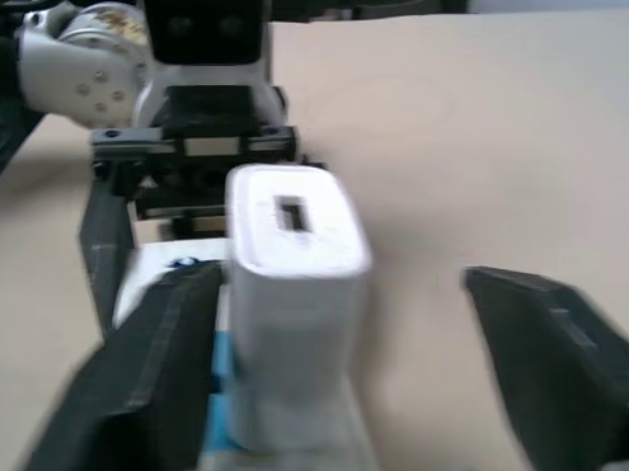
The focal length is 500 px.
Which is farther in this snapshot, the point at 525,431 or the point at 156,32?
the point at 156,32

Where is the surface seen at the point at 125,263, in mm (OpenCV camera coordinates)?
(-60, 9, 159)

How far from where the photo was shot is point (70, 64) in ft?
0.801

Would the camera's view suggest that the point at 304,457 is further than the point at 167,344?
Yes

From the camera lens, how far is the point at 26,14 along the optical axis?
24.0 centimetres

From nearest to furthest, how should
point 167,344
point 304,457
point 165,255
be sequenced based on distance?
point 167,344
point 304,457
point 165,255

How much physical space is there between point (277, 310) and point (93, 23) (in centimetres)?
22.0

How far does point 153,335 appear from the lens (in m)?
0.070

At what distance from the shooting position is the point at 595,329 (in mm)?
72

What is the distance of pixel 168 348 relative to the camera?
0.221 feet

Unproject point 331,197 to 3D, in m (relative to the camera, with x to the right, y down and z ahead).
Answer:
(0.004, -0.008, 0.112)

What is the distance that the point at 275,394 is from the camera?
0.348 ft

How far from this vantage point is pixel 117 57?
0.796 feet

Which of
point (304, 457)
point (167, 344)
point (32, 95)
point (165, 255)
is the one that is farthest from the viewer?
point (32, 95)

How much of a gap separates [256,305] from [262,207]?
2.4cm

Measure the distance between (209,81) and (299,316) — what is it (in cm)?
12.3

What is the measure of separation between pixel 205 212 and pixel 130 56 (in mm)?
103

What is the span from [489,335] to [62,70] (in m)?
0.241

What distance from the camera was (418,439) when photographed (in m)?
0.138

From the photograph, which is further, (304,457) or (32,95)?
(32,95)

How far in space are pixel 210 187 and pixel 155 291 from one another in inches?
4.48

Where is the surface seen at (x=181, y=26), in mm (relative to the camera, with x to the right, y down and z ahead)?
(-45, -71, 167)

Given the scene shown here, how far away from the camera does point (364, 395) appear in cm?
15.4
